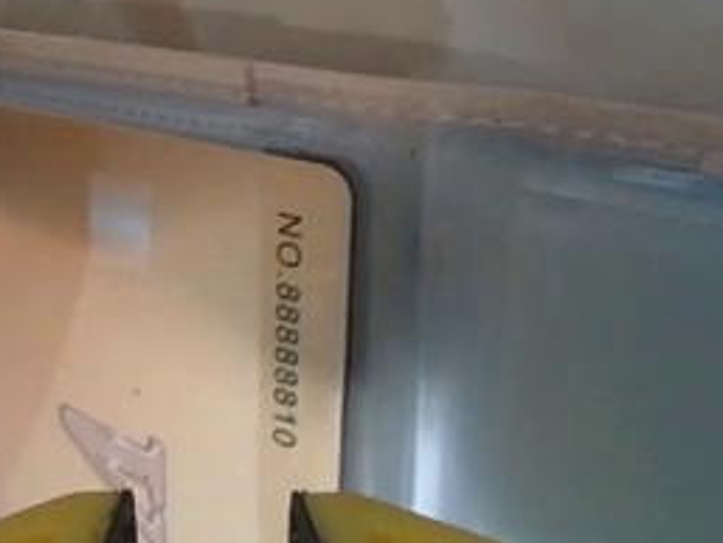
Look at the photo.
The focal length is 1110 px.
(1) Of the two, the spot at column 60, row 474 and the spot at column 538, row 223, which one is farther back?
Solution: The spot at column 60, row 474.
(2) Please compute the straight-line distance between the spot at column 201, row 535 and the beige card at column 153, row 285.
Solution: Around 0.029 m.
(3) Let me know the depth of the beige card at column 153, row 285.
Solution: Around 0.119 m.
(4) What depth would a depth sensor at the camera report for the spot at column 201, row 535?
Solution: Around 0.126 m.
(5) Estimate the distance between the camera and the spot at column 158, row 347.
Solution: Around 0.121 m.
(6) For the log: distance between the spot at column 158, row 347 and the spot at column 400, row 77?
Solution: Around 0.040 m.
(7) how far is it the spot at column 423, row 490 to the spot at column 538, row 223
Solution: Around 0.029 m.
(8) What distance separates the spot at column 40, row 195 from the spot at column 60, row 474?
Solution: Around 0.035 m.
